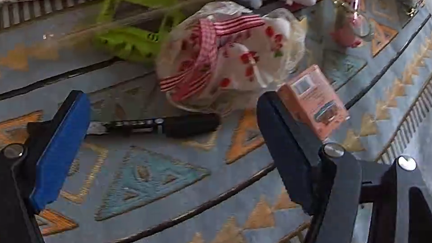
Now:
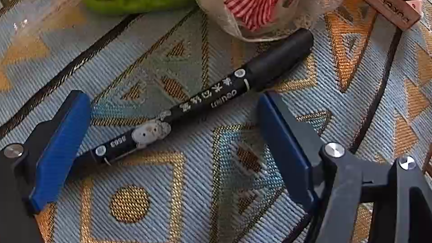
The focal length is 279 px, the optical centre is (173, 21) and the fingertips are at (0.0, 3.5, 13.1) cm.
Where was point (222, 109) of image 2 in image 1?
[142, 136]
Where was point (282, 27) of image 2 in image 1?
[208, 105]
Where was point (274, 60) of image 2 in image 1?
[184, 124]
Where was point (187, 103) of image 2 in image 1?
[121, 122]
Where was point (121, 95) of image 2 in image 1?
[90, 103]
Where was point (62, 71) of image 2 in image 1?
[62, 74]
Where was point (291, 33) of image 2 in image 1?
[206, 113]
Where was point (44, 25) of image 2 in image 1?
[62, 43]
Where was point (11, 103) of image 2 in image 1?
[24, 80]
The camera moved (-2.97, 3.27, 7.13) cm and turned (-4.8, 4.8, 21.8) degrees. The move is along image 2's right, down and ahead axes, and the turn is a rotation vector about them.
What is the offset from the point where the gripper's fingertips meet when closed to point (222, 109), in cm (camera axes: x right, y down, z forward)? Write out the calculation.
Match in image 1: (142, 136)
Lens distortion: small
Corrected for the turn = (142, 136) rotated by (4.8, -4.8, -21.8) degrees = (160, 118)
Disparity in x = 160 - 222 = -62 px
Pixels from centre = 160 - 173 = -13 px
Depth = (focal length * move right - pixels from centre * move ahead) / disparity = (279 * (-2.97) - (-13) * 7.13) / (-62) = (-828.63 - (-92.69)) / (-62) = -735.94 / (-62) = 11.9 cm
Right of the camera: about 2.2 cm
Down from the camera: about 3.9 cm
From the fingertips = (right, down, depth) - fingertips = (2.2, 3.9, 11.9) - (0.0, 3.5, 13.1) = (2.2, 0.4, -1.2) cm
Between the fingers? maybe
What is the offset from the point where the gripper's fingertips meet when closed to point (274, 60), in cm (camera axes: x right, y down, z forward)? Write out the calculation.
Match in image 1: (184, 124)
Lens distortion: small
Corrected for the turn = (184, 124) rotated by (4.8, -4.8, -21.8) degrees = (193, 92)
Disparity in x = 193 - 274 = -81 px
Pixels from centre = 193 - 173 = 20 px
Depth = (focal length * move right - pixels from centre * move ahead) / disparity = (279 * (-2.97) - 20 * 7.13) / (-81) = (-828.63 - 142.6) / (-81) = -971.23 / (-81) = 12.0 cm
Right of the camera: about 4.6 cm
Down from the camera: about 1.8 cm
From the fingertips = (right, down, depth) - fingertips = (4.6, 1.8, 12.0) - (0.0, 3.5, 13.1) = (4.6, -1.7, -1.1) cm
Between the fingers? no
